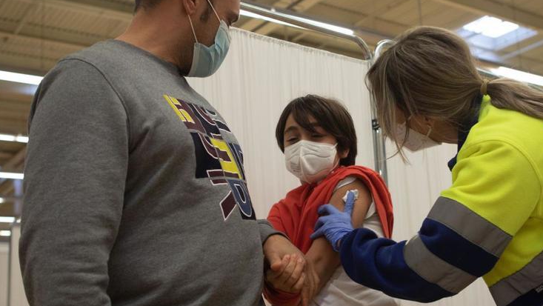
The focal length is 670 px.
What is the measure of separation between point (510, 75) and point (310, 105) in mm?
5527

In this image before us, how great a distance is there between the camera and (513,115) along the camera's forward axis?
138cm

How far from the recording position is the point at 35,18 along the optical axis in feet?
29.2

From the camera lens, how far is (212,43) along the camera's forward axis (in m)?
1.58

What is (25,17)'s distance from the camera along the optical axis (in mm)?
8828

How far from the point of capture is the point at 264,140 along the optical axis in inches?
104

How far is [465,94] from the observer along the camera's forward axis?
1.54 metres

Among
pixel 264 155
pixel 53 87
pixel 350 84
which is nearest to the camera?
pixel 53 87

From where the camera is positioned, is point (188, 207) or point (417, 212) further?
point (417, 212)

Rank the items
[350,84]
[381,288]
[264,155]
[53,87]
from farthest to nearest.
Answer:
[350,84] > [264,155] > [381,288] > [53,87]

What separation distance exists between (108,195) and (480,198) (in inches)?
26.9

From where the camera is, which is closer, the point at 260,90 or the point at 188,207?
the point at 188,207

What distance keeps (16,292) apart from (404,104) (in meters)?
4.38

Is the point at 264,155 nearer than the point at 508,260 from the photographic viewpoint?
No

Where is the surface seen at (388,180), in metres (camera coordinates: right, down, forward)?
(0.55, 0.13, 3.16)

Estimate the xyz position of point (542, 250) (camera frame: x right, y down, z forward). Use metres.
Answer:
(0.54, 0.19, 1.31)

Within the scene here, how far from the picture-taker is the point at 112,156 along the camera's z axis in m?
1.14

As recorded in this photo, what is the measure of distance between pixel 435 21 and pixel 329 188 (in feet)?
25.5

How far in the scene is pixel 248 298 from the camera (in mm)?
1278

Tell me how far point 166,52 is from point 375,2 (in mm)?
7535

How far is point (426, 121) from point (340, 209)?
1.36ft

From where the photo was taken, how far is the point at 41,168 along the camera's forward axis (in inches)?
44.1

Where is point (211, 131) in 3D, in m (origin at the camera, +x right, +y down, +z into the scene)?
(-0.12, -0.04, 1.40)
